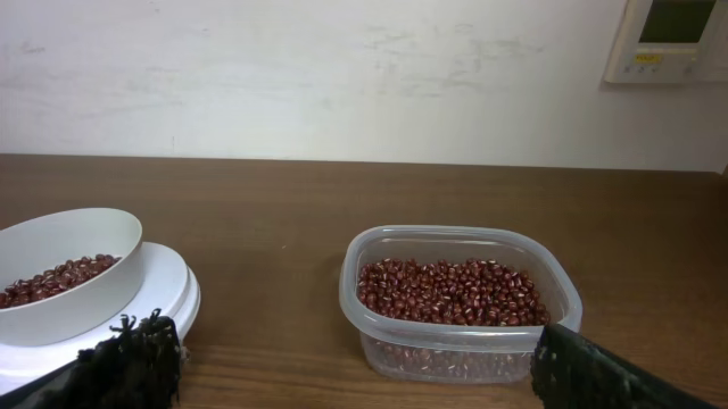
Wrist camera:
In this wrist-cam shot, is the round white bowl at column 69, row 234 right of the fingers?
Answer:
no
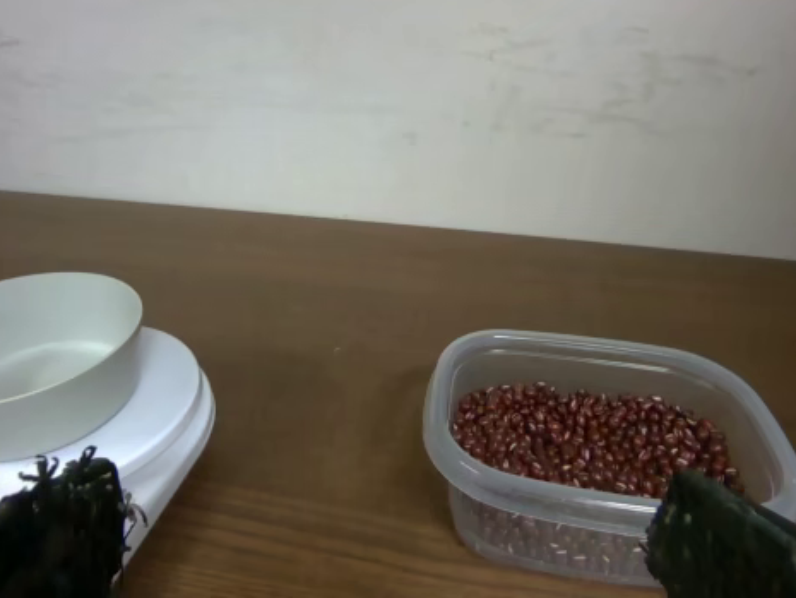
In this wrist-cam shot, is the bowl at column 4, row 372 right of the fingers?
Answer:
no
